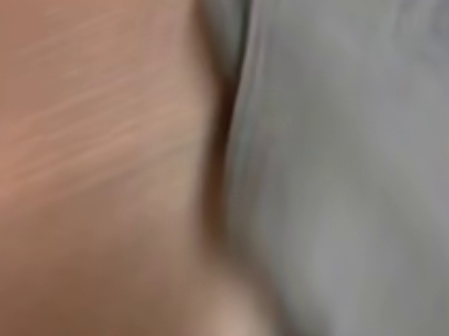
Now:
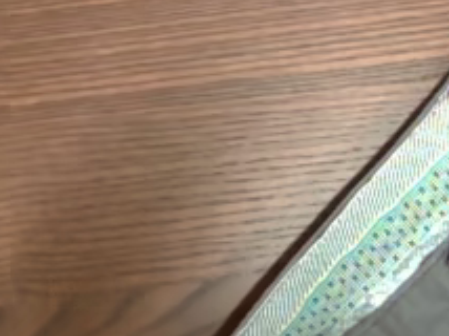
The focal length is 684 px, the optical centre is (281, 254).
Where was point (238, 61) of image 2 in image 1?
out of view
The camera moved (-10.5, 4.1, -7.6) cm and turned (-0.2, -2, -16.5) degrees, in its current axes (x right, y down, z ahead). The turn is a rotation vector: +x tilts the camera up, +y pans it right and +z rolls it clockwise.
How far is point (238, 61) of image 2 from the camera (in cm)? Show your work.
Same point in image 1: out of view, so can't triangulate
Depth ≈ 31.7 cm
